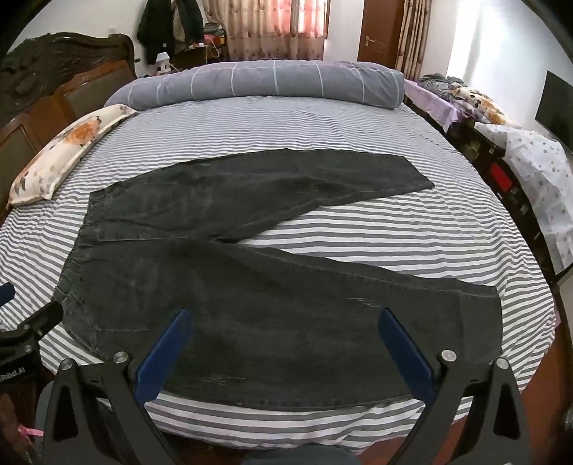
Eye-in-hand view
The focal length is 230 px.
How much extra distance from the camera does pixel x=367, y=106 have compared with pixel x=233, y=367 in cm? Round it. Format: JSON
Answer: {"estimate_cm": 67}
Not the pixel distance, the real one: how far is the pants at x=272, y=317 from pixel x=316, y=155 in cm? Round it. Format: JSON
Answer: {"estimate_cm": 39}
